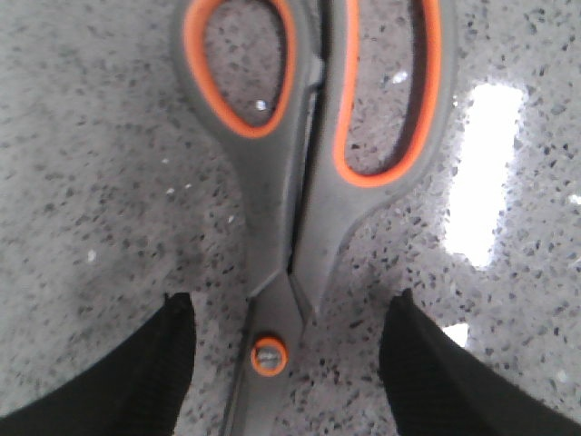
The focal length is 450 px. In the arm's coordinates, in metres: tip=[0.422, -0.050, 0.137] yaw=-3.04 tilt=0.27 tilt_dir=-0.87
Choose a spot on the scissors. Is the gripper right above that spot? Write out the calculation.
Scissors: pixel (290, 210)
Where the gripper would land: (294, 313)
Error right in the picture ≈ -0.002 m
Error up in the picture ≈ 0.029 m
Picture right, in the arm's axes = (cos(yaw), sin(yaw)) = (cos(-3.04), sin(-3.04)) = (-0.995, -0.101)
Picture up, in the arm's axes = (-sin(yaw), cos(yaw)) = (0.101, -0.995)
Move = error right × picture right + error up × picture up = -0.002 × (-0.995, -0.101) + 0.029 × (0.101, -0.995) = (0.005, -0.029) m
Goal = tip + move = (0.422, -0.050) + (0.005, -0.029) = (0.427, -0.079) m
Distance to move = √(0.005² + (-0.029)²) = 0.029 m
Lined up (within 0.02 m)? 0.029 ≥ 0.02, so no
